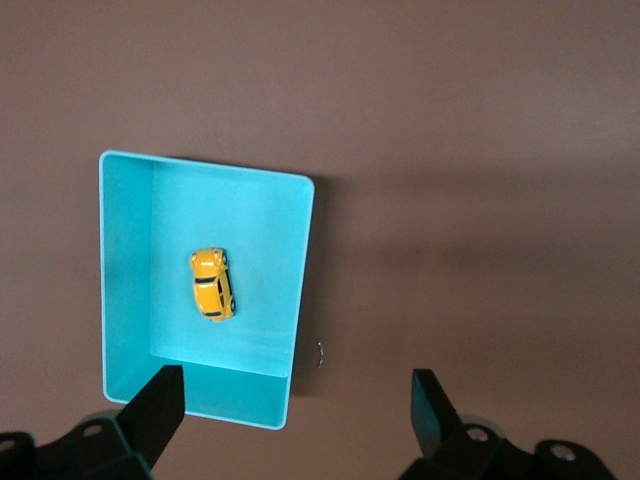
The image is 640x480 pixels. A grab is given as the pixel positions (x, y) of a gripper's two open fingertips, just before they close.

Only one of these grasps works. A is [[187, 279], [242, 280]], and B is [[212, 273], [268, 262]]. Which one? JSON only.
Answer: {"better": "A", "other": "finger_hits_object"}

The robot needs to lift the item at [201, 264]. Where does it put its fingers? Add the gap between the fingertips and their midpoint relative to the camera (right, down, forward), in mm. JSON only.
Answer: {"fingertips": [[186, 289], [243, 273]], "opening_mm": 88, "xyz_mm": [-153, 52, 545]}

